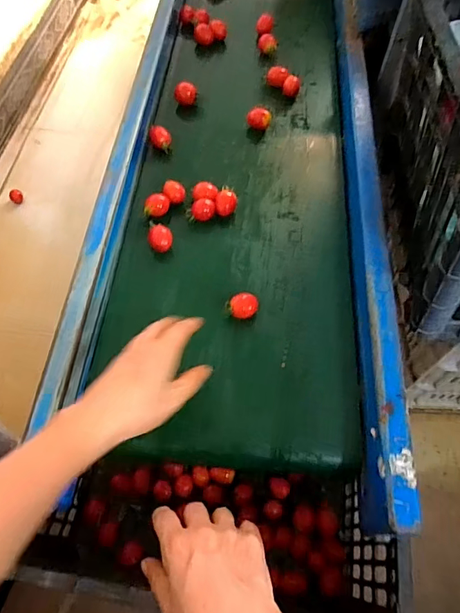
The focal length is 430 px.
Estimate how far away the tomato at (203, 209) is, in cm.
60.9
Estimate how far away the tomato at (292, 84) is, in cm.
73.5
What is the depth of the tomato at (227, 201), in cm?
61.5
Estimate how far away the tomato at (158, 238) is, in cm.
58.6
